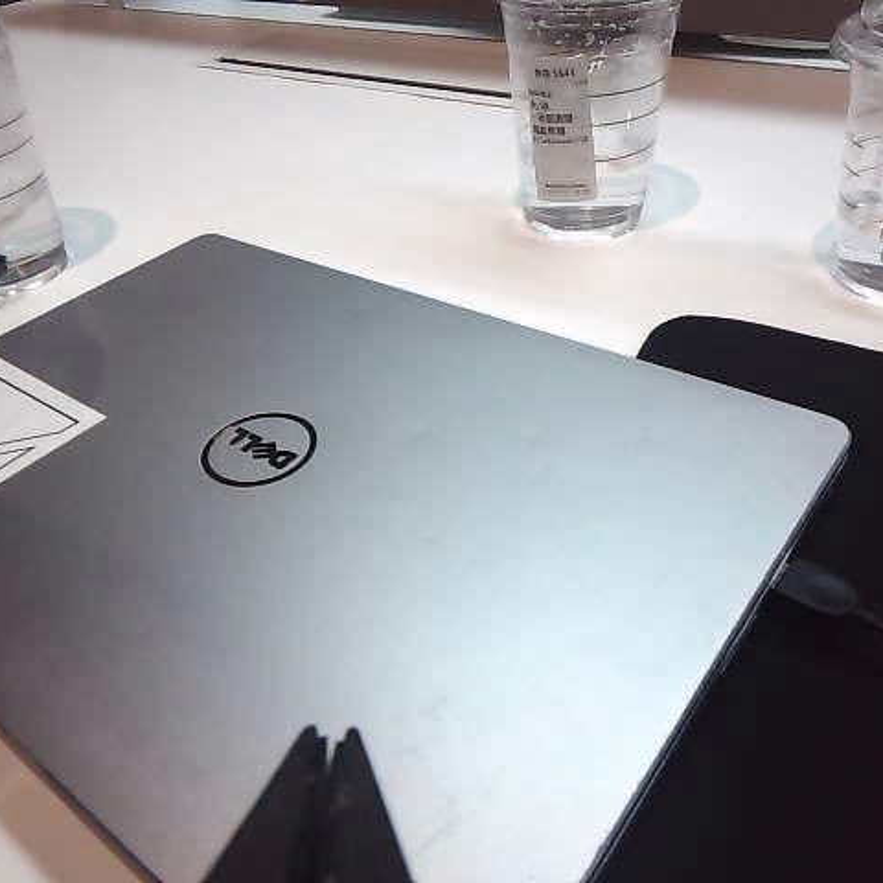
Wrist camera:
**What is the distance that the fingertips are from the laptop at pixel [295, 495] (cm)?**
17.2

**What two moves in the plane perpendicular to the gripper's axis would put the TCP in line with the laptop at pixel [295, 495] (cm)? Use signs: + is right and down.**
(-3.2, 7.2)

